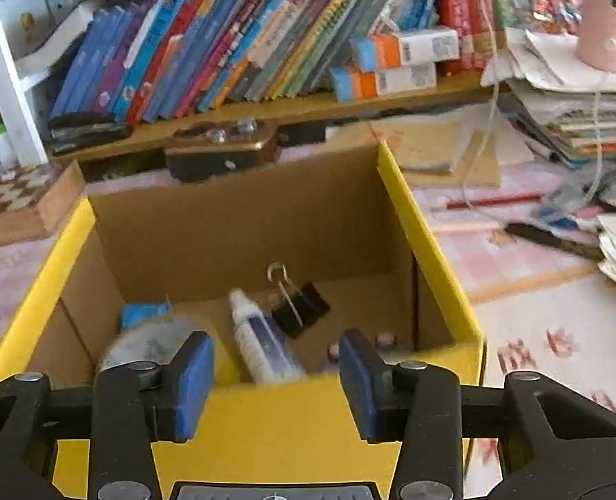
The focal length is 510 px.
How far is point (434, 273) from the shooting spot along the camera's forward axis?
256 mm

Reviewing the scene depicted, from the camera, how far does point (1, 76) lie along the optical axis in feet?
1.978

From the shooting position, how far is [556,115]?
0.516 metres

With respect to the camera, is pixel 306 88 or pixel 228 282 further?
pixel 306 88

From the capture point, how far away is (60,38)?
2.050ft

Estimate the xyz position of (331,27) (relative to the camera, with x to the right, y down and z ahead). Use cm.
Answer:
(3.6, -31.6, 68.9)

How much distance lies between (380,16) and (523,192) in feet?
1.143

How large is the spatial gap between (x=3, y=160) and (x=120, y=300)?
507 millimetres

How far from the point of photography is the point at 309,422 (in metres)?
0.215

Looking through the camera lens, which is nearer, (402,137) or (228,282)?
(228,282)

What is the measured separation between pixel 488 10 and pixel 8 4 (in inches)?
28.97

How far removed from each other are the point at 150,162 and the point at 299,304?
0.433 m

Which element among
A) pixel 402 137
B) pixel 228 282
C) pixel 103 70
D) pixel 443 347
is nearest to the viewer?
pixel 443 347

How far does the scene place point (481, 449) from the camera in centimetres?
28.1

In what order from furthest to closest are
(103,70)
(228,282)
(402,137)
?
1. (103,70)
2. (402,137)
3. (228,282)

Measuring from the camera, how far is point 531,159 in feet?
1.822

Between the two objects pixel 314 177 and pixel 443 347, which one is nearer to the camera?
pixel 443 347

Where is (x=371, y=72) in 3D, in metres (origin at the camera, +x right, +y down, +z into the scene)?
(0.089, -0.241, 0.674)

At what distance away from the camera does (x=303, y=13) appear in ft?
2.225

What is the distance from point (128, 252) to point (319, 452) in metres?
0.250

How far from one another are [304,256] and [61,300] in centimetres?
19.4

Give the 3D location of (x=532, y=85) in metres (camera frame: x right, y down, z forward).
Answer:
(0.276, -0.195, 0.562)

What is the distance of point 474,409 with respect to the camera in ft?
0.291
